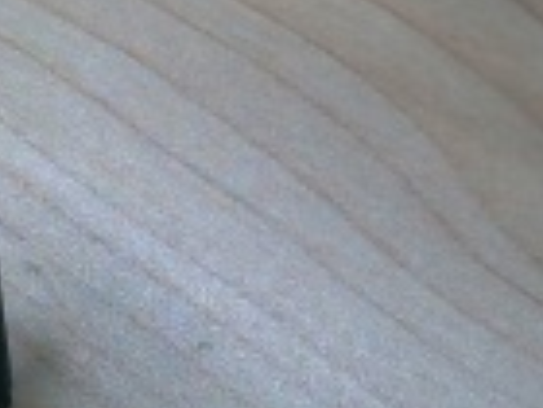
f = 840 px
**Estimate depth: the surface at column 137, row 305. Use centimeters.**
10.6 centimeters

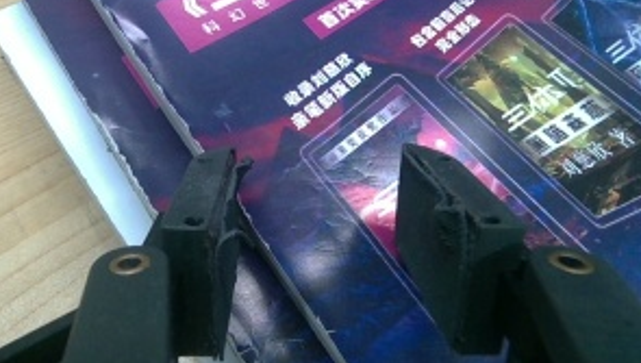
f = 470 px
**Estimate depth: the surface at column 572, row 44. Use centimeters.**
14.9 centimeters

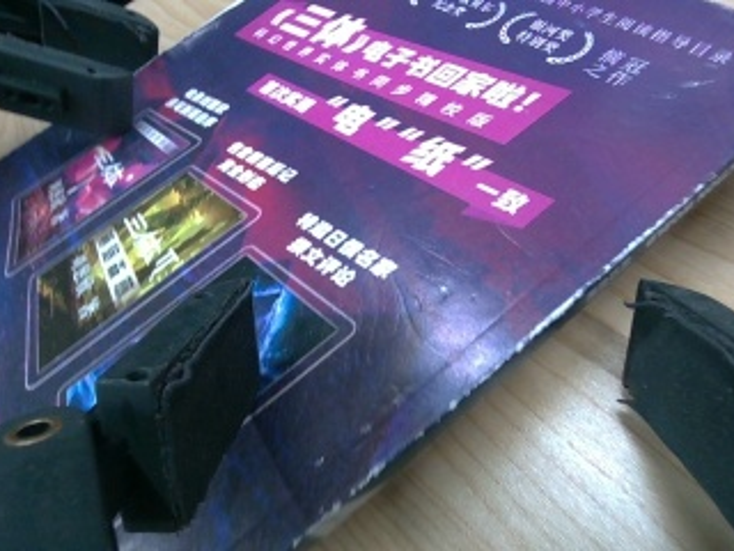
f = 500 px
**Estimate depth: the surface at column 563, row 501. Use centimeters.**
10.0 centimeters

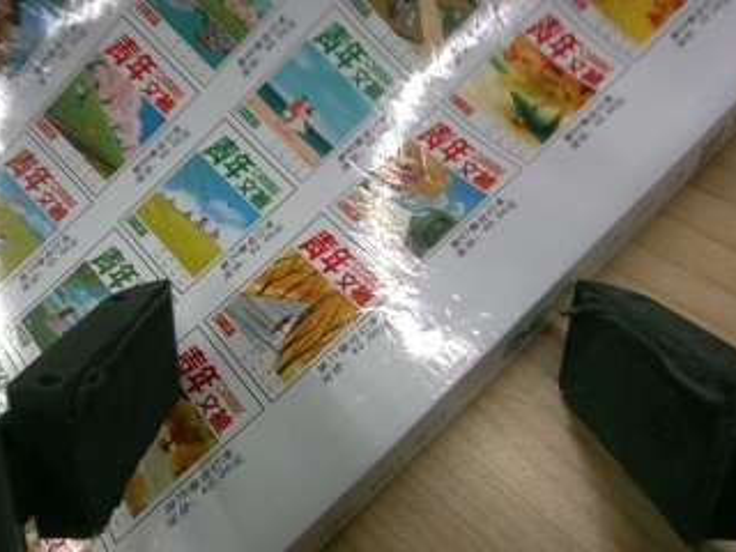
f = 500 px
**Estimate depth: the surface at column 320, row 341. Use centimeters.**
11.3 centimeters

